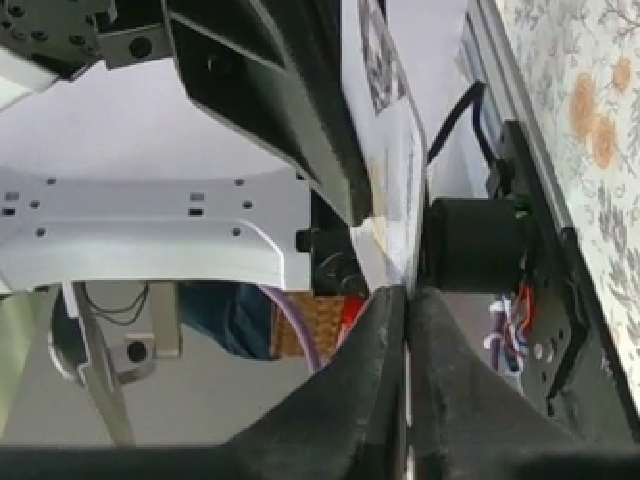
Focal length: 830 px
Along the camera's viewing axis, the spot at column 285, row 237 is 48.4 centimeters out.
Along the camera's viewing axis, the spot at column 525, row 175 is 54.1 centimeters out.
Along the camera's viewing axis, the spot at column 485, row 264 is 51.0 centimeters out.
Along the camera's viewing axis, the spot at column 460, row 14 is 75.7 centimeters out.
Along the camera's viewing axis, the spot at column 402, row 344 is 11.1 centimeters out.
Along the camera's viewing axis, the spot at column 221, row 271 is 50.0 centimeters out.
